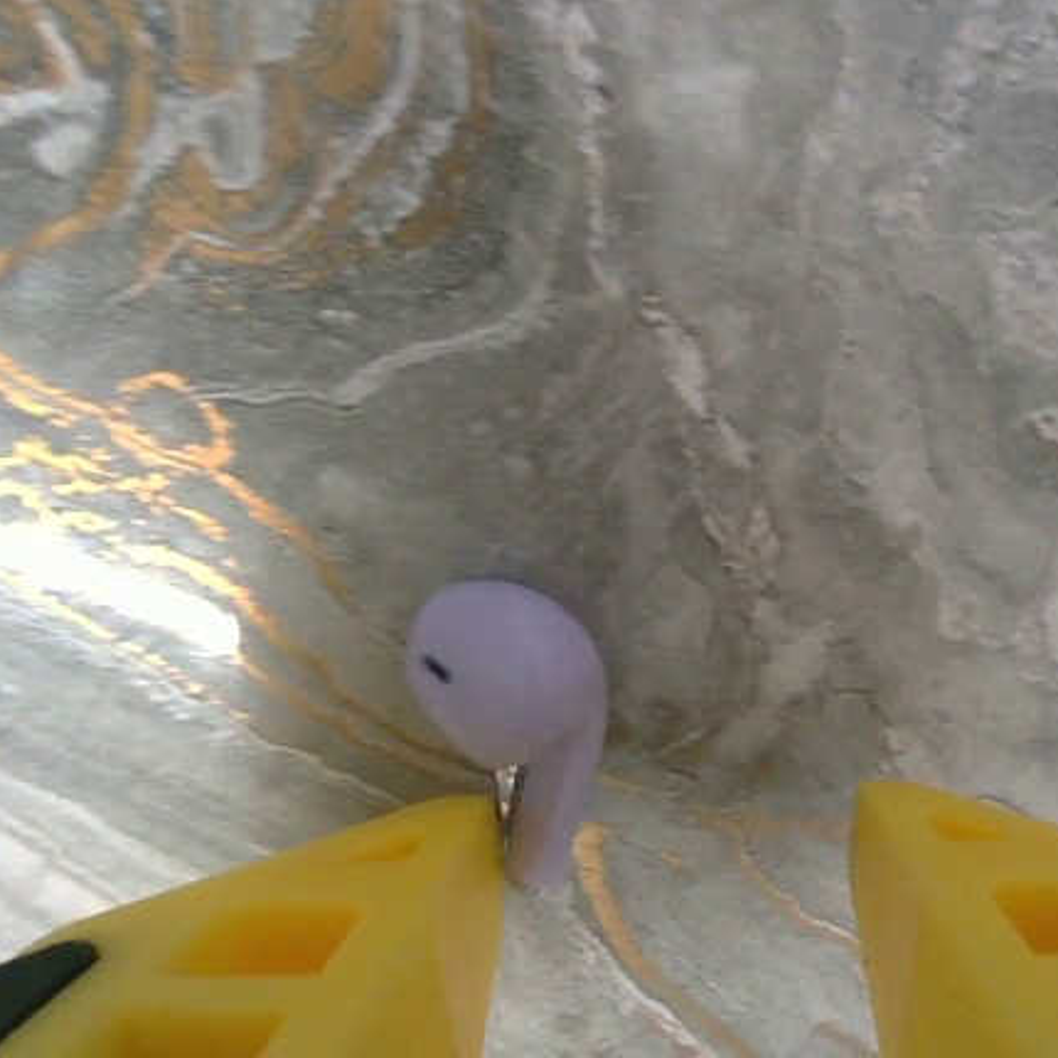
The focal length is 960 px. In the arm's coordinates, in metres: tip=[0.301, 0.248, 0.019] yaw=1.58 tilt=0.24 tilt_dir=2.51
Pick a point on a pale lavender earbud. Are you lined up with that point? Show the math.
Pale lavender earbud: pixel (505, 675)
Where the gripper would land: (670, 806)
Offset right in the image ≈ -0.016 m
Offset up in the image ≈ 0.019 m
Image right, in the arm's axes = (cos(yaw), sin(yaw)) = (cos(1.58), sin(1.58)) = (-0.009, 1.000)
Image up, in the arm's axes = (-sin(yaw), cos(yaw)) = (-1.000, -0.009)
Move = offset right × image right + offset up × image up = -0.016 × (-0.009, 1.000) + 0.019 × (-1.000, -0.009) = (-0.019, -0.016) m
New position = tip + move = (0.301, 0.248) + (-0.019, -0.016) = (0.282, 0.232) m
Distance to move = √((-0.019)² + (-0.016)²) = 0.025 m
Lined up (within 0.02 m)? 0.025 ≥ 0.02, so no
